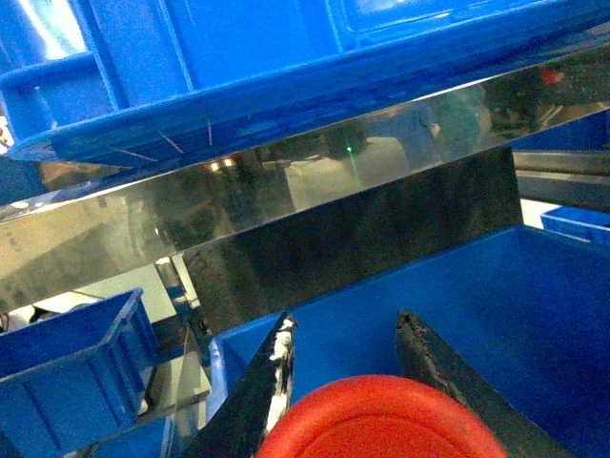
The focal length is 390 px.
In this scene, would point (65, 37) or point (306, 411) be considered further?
point (65, 37)

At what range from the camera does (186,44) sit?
13.8 centimetres

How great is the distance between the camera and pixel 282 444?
2.50 inches

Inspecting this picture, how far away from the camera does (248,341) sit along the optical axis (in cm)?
46.6

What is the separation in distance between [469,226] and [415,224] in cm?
8.6

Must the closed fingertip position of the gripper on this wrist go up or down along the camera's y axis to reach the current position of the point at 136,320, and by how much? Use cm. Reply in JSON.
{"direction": "down", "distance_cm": 15.4}

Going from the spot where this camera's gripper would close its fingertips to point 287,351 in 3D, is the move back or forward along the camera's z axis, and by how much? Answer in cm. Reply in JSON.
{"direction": "back", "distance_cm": 2.3}

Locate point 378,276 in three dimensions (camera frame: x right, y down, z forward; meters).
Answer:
(0.089, 0.050, 0.505)

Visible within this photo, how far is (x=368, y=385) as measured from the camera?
0.069 m

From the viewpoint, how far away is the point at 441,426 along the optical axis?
0.067 metres

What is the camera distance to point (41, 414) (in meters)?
0.572

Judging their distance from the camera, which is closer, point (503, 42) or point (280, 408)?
point (280, 408)

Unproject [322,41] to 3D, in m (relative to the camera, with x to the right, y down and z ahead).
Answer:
(0.005, -0.076, 0.147)

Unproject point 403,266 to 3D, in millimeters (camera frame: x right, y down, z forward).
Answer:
(124, 39, 514)

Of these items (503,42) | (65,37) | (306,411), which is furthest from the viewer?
(503,42)

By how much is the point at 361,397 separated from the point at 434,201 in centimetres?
48.0

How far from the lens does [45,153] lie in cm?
14.0

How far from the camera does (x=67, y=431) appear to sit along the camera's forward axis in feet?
1.938

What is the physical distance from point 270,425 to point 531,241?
54.3 cm

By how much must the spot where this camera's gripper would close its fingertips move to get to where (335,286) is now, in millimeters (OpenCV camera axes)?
(23, 41, 402)

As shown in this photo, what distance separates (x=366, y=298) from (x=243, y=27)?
40.1 cm

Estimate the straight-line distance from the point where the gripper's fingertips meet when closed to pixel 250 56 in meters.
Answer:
0.106

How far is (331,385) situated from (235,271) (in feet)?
1.317

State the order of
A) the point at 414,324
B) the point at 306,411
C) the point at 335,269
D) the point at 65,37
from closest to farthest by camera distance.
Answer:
the point at 306,411
the point at 414,324
the point at 65,37
the point at 335,269

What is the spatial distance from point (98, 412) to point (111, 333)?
12.8 cm

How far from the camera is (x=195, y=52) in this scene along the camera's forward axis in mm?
140

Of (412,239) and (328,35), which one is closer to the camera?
(328,35)
